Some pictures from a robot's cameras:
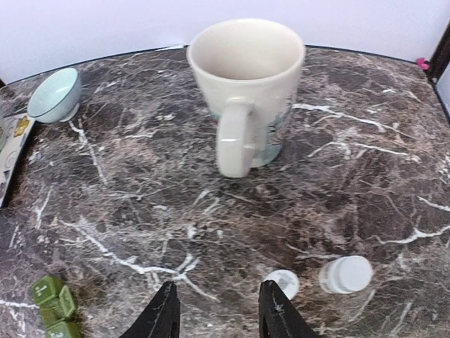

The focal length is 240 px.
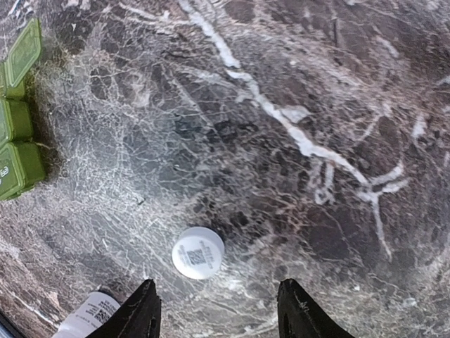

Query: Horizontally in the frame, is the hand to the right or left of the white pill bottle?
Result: Right
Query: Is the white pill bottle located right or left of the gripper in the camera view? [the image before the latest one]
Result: Right
